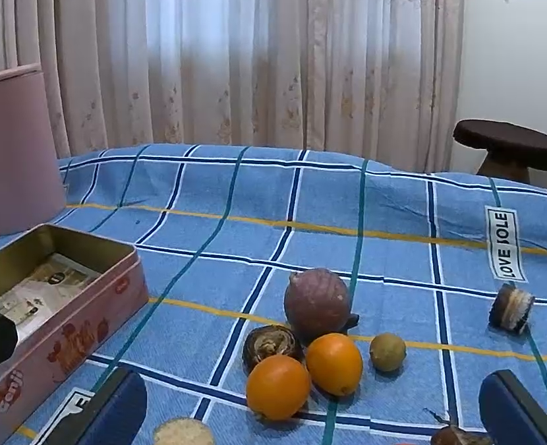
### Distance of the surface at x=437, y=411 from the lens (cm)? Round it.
21 centimeters.

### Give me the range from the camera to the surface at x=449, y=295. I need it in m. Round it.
0.32 meters.

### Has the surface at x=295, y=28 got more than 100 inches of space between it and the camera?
No.

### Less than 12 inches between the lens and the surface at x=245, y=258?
No.

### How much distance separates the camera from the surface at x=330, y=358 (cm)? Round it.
23 centimeters.

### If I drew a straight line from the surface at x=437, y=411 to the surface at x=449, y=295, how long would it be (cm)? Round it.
13 centimeters.

